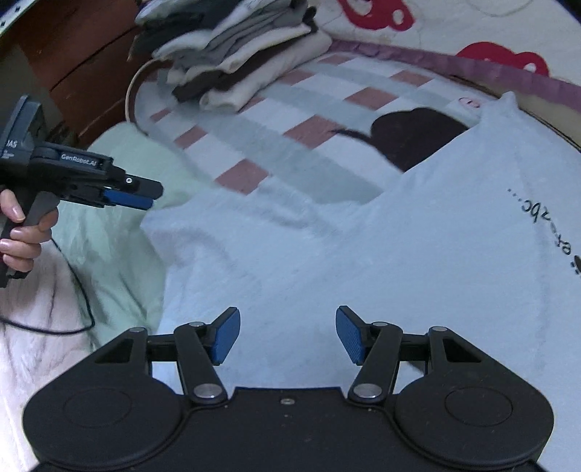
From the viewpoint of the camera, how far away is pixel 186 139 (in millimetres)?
447

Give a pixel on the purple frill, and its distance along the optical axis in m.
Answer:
(472, 65), 0.330 m

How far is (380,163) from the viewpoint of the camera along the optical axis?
0.962 ft

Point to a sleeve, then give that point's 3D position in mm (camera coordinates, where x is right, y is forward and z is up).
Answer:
[225,232], at (-63, 273, 19)

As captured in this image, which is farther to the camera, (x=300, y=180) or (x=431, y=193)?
(x=300, y=180)

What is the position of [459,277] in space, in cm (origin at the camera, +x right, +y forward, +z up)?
(14.7, 19.6, -2.3)

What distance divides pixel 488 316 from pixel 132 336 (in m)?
0.237

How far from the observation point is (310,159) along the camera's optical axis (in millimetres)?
326

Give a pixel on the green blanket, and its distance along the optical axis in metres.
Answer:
[120,232], 0.334 metres

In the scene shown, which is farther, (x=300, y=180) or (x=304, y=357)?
(x=300, y=180)

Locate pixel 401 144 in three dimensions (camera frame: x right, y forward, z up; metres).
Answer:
(0.145, 0.304, 0.135)

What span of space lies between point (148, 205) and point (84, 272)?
157mm

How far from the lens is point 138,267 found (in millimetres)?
286

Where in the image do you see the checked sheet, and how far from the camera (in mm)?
(290, 120), 392 mm

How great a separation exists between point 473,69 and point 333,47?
373mm

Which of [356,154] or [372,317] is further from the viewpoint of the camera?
[356,154]

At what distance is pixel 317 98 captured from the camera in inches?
16.34

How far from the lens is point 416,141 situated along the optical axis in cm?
30.2

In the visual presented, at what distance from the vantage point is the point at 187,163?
0.398m

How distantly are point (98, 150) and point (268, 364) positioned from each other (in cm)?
60.7

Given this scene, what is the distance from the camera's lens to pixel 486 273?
0.190m
